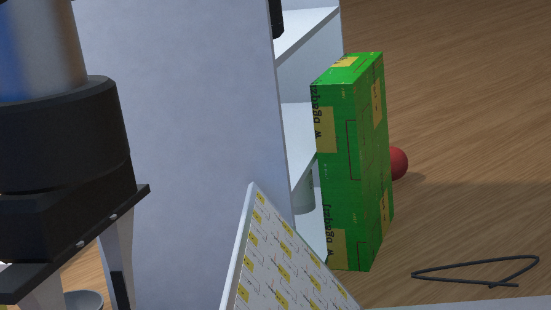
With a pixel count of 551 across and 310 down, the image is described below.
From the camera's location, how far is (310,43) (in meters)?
1.15

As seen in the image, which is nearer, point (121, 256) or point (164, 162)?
point (121, 256)

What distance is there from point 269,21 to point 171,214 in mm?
275

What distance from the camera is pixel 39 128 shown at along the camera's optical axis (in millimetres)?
308

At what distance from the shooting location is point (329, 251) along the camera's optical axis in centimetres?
96.2

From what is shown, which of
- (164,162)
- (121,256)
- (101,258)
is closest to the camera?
(121,256)

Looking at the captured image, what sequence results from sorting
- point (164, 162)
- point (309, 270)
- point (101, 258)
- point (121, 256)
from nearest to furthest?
point (121, 256)
point (309, 270)
point (164, 162)
point (101, 258)

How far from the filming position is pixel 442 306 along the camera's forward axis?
829 mm

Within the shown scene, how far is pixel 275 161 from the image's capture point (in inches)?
31.17

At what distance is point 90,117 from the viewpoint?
1.048 ft

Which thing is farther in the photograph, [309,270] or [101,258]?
[101,258]

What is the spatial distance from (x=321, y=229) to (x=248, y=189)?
322 mm

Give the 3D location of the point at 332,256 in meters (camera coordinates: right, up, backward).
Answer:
(0.081, -0.143, -0.963)

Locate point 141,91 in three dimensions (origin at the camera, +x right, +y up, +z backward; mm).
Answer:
(-158, 74, -806)

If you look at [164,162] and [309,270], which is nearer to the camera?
[309,270]

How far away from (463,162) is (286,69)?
392 millimetres

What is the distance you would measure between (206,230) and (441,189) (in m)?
0.51

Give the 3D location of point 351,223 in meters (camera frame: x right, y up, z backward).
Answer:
(0.103, -0.093, -0.934)

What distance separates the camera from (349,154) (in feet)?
2.95

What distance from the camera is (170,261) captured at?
880mm

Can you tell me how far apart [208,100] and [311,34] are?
0.21 metres

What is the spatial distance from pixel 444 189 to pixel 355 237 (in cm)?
31.3

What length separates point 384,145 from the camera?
41.07 inches
